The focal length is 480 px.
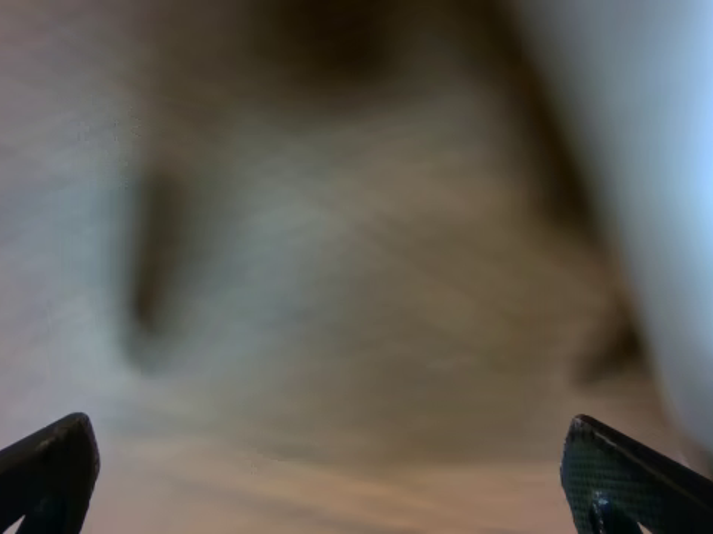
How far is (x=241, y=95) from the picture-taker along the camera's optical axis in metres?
0.070

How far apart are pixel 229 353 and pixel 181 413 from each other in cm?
2.6

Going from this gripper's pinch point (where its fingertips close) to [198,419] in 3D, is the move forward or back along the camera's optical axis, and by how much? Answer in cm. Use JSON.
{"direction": "forward", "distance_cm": 2.0}

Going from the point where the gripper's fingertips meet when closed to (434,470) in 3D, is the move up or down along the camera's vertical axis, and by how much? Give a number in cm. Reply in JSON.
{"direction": "down", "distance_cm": 1.8}

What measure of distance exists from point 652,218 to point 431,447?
7.1 cm

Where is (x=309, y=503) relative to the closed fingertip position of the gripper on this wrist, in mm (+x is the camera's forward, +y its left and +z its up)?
(42, 7, -33)

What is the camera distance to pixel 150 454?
0.124m

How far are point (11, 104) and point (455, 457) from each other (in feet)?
0.389

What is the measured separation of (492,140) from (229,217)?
0.145 feet

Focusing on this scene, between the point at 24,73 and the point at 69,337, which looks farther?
the point at 69,337

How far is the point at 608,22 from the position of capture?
0.065 meters

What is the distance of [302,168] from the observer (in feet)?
0.250

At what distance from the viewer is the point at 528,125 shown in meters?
0.073

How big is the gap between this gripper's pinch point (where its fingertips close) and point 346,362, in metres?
0.017

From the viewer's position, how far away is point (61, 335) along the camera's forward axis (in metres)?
0.099

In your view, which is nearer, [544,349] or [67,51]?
[67,51]

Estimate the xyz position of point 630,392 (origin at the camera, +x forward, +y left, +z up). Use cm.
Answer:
(10.8, -5.9, -2.7)

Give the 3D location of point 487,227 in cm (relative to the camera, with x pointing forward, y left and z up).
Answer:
(8.3, -2.2, 0.7)

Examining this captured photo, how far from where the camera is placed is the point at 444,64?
6.8 cm

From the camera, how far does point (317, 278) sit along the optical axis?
0.089 meters

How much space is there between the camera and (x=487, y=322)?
96 mm

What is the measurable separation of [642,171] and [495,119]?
0.026m

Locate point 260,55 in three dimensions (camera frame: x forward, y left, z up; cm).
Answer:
(6.7, 1.4, 3.0)

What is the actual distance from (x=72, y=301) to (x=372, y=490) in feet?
0.297
